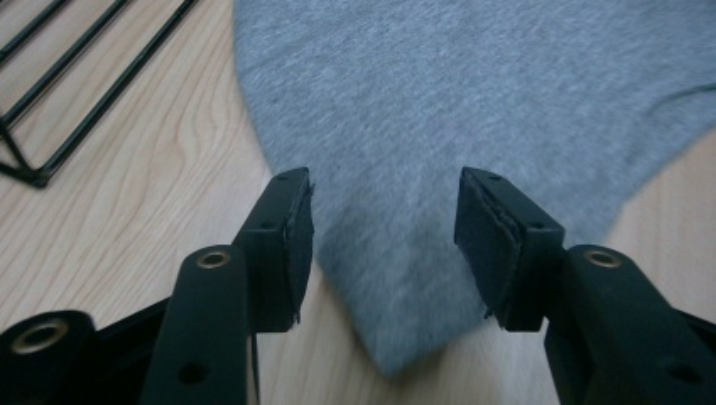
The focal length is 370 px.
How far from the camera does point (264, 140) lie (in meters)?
0.140

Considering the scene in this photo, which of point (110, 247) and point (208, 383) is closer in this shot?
point (208, 383)

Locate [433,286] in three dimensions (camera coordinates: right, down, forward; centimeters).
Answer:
(2.3, 2.6, 11.4)

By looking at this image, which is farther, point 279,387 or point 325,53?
point 325,53

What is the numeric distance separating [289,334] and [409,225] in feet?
0.167

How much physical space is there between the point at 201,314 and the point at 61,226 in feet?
0.362

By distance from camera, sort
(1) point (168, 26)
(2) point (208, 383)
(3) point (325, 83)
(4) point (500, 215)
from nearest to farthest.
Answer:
1. (2) point (208, 383)
2. (4) point (500, 215)
3. (3) point (325, 83)
4. (1) point (168, 26)

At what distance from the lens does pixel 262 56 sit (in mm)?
159

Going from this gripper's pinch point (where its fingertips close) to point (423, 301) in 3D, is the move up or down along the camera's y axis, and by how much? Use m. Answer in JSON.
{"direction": "down", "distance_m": 0.028}

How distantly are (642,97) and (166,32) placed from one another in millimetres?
206

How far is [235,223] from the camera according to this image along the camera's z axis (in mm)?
128

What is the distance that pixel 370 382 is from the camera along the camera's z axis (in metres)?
0.106

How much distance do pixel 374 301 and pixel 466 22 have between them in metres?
0.127

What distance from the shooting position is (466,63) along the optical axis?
0.494 feet

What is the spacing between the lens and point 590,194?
0.124m

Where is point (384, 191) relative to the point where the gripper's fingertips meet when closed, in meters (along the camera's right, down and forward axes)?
(-0.001, -0.006, 0.014)

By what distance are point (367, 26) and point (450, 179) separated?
85 mm

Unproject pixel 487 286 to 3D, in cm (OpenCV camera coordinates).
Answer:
(3.0, 1.9, 8.6)

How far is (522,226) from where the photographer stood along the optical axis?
0.239 ft

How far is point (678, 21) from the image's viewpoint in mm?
159

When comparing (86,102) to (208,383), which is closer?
(208,383)

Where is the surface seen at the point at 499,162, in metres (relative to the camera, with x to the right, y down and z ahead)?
(0.050, -0.014, 0.129)

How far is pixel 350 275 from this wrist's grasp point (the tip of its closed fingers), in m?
0.025

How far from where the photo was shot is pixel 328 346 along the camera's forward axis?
0.110 m

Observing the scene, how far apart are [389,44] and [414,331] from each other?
11.6 cm

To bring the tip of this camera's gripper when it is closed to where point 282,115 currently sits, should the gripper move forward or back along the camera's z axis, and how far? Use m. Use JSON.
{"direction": "forward", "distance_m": 0.033}

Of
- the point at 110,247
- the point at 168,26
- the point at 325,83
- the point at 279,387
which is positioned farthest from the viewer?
the point at 168,26
